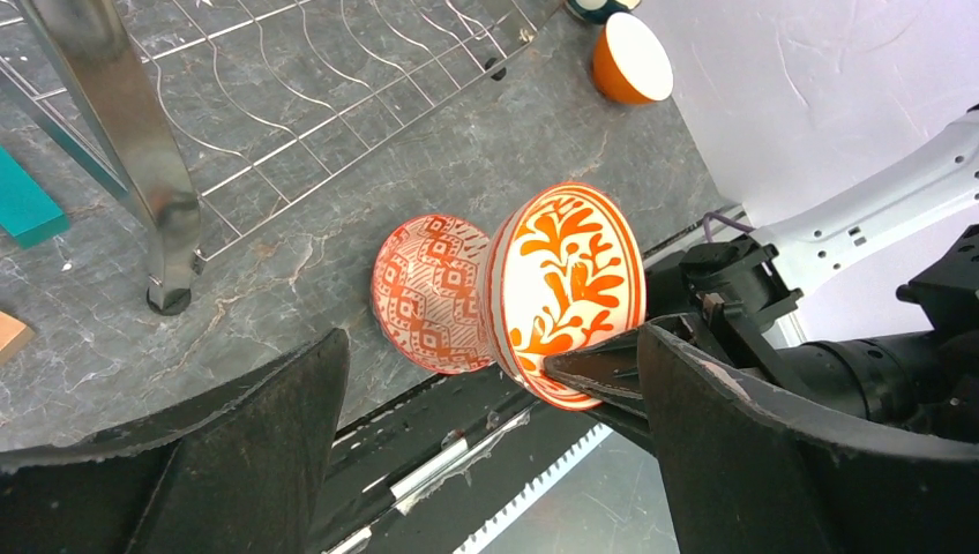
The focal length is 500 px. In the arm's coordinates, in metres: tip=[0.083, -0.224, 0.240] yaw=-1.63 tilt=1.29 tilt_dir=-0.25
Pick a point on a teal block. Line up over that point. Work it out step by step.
Teal block: pixel (31, 216)
Where the gripper would land: (295, 407)
Error right in the picture: about -0.153 m
Error up in the picture: about 0.089 m
Picture right, in the arm's axes = (cos(yaw), sin(yaw)) = (cos(-1.63), sin(-1.63)) = (-0.059, -0.998)
Picture up, in the arm's axes = (-sin(yaw), cos(yaw)) = (0.998, -0.059)
Move = error right * picture right + error up * picture up = -0.153 * (-0.059, -0.998) + 0.089 * (0.998, -0.059) = (0.098, 0.147) m
Target = tip + move = (0.083, -0.224) + (0.098, 0.147) = (0.181, -0.077) m
Length of the move = sqrt(0.098^2 + 0.147^2) = 0.177 m
Lined up to begin with (within 0.02 m)? 0.177 >= 0.02, so no
